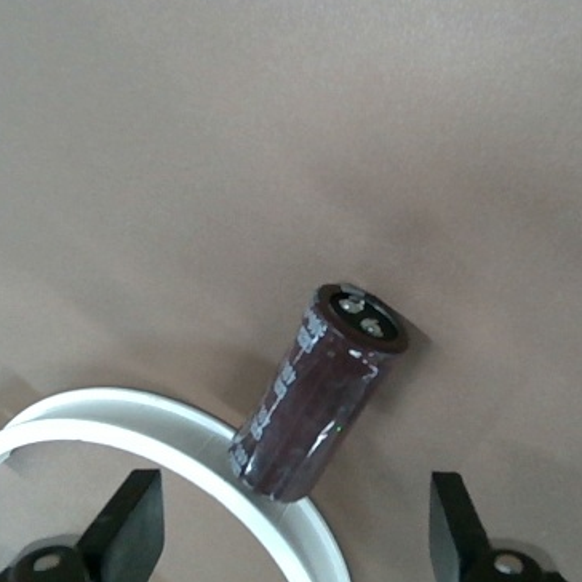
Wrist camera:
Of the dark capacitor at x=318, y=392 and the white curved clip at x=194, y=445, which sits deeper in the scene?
Probably the white curved clip.

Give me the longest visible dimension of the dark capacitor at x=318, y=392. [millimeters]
I'd guess 66 mm.

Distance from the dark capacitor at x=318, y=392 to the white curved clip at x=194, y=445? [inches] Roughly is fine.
Close to 2 in.

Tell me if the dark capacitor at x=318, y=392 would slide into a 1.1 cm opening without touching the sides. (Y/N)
N

